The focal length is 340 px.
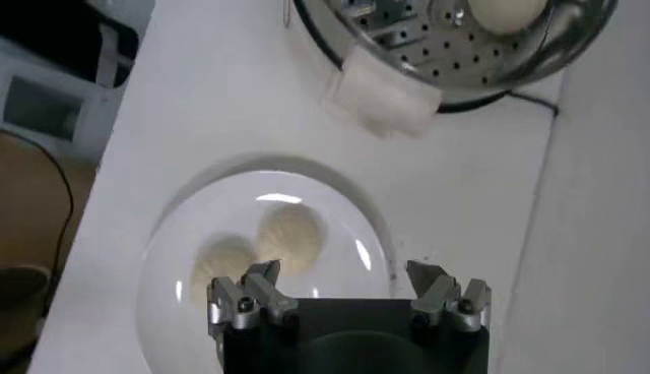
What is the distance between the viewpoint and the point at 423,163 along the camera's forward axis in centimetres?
46.8

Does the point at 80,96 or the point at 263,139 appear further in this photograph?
the point at 80,96

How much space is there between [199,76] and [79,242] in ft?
0.812

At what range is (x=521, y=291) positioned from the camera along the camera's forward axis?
0.488 meters

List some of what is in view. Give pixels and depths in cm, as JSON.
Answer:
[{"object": "plate", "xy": [161, 244], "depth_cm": 39.7}, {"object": "steamer", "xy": [447, 49], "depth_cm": 33.1}]

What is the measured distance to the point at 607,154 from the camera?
430 millimetres

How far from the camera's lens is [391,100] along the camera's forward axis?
261 mm

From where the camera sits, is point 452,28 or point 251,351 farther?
point 452,28

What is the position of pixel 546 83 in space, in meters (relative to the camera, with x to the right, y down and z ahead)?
(0.328, -0.161, 0.502)

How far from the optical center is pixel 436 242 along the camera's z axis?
18.61 inches

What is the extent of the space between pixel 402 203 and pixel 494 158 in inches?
6.02

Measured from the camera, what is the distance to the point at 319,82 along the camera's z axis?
0.449 meters

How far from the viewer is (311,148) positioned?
44.6cm

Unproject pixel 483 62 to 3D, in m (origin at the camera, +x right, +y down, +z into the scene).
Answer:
(0.156, -0.129, 0.336)

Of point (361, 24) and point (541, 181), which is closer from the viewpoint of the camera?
point (361, 24)

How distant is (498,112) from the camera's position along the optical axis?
19.21 inches

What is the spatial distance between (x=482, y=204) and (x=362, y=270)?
0.655ft

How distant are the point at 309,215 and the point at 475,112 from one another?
28.2cm
